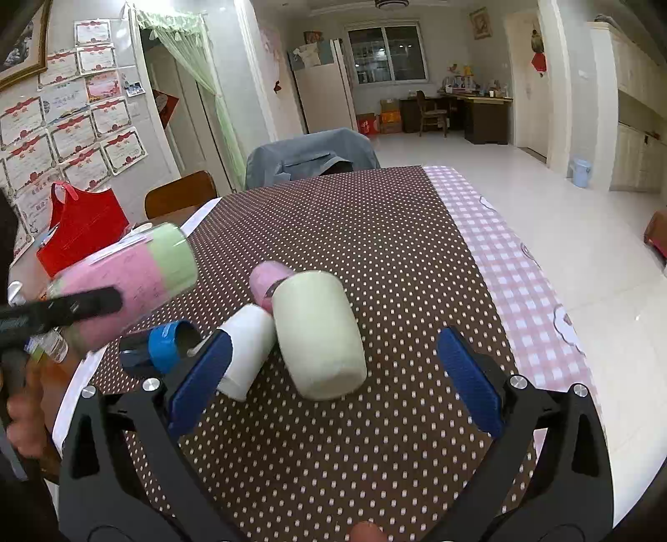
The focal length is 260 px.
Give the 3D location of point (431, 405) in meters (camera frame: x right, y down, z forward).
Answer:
(0.084, 0.128, 0.186)

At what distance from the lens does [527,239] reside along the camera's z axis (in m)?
1.32

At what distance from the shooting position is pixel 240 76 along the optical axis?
1.74 metres

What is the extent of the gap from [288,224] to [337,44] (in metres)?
3.56

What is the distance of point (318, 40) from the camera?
277.6 cm

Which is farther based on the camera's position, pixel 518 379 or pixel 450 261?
pixel 450 261

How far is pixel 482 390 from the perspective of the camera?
6.7 cm

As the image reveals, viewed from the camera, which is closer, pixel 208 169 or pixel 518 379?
pixel 518 379

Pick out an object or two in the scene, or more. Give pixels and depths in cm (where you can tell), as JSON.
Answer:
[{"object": "blue cup", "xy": [171, 341], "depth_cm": 22.3}, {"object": "pink checked strip", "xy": [512, 267], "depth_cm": 28.8}, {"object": "red bag", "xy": [84, 229]}, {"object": "pale green cup", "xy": [321, 333], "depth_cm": 20.1}, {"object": "white cup", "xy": [246, 346], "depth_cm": 22.3}, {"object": "pink cup", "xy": [267, 279], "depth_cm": 28.1}]

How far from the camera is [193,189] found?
895 millimetres

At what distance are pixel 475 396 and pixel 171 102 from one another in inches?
103.15

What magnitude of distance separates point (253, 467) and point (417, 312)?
0.768 ft

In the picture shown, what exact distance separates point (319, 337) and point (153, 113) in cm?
169.2

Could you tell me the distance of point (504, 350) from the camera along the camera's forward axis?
0.20 meters

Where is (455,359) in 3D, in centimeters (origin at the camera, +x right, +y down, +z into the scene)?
(4.9, 4.1, 9.1)

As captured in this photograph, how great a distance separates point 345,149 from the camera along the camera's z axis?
85.5 centimetres

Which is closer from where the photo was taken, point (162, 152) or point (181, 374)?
point (181, 374)

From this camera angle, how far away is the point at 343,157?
0.86 m
